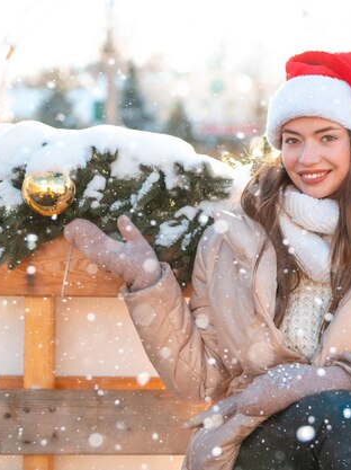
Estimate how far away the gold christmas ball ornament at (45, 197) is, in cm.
321.1
